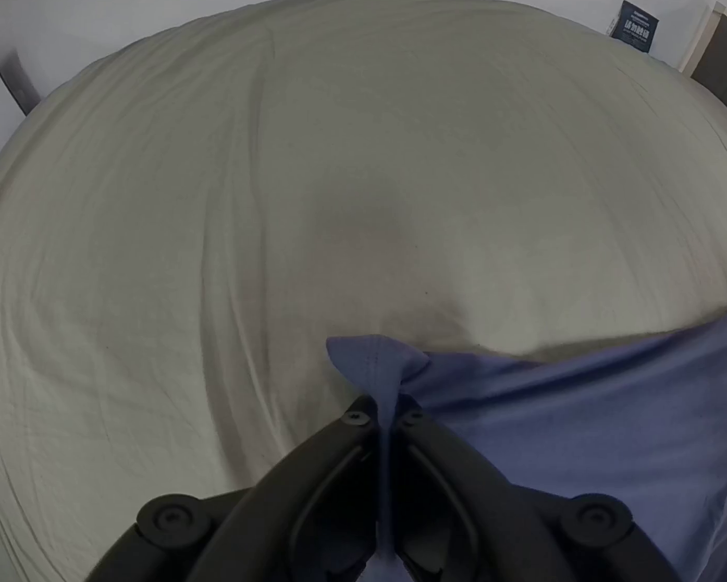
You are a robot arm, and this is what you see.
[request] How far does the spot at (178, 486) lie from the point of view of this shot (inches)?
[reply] ~4.1 in
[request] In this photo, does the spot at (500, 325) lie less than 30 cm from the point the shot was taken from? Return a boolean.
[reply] true
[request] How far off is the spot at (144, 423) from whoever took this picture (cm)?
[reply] ~11.4 cm
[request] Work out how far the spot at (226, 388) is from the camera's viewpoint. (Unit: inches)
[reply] ~4.7 in
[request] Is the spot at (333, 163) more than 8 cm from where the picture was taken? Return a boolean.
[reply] true
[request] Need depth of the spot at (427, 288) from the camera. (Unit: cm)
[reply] ~13.3 cm
